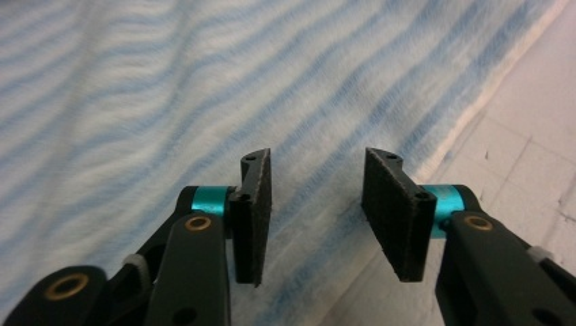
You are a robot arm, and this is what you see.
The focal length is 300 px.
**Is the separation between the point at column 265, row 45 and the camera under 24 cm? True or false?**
true

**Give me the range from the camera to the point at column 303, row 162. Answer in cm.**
12.1 cm

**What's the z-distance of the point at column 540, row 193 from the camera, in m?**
0.111 m

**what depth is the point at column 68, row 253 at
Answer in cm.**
10.6 cm

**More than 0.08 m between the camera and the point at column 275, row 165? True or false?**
true

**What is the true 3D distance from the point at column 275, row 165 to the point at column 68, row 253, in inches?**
3.2 in

